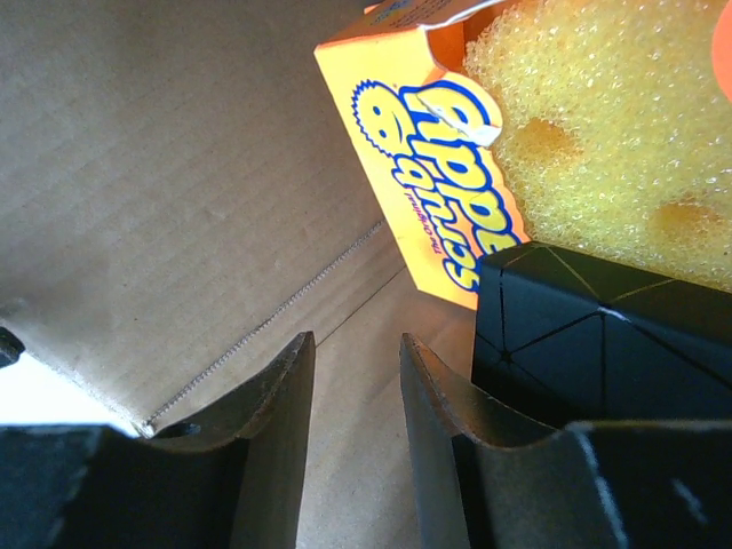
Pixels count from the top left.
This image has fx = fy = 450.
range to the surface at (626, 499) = 3 cm
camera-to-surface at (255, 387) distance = 10 cm
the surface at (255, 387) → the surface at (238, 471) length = 4 cm
